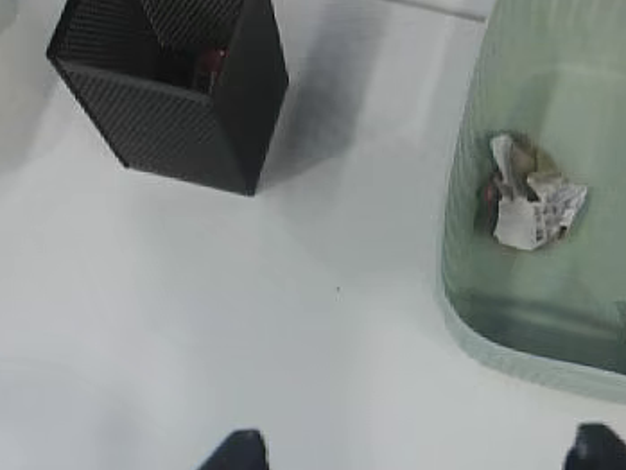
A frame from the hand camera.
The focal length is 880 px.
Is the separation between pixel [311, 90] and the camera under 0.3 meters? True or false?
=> false
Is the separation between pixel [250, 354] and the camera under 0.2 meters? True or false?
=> false
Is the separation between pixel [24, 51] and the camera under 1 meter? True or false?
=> true
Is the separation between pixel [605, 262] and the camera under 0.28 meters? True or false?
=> false
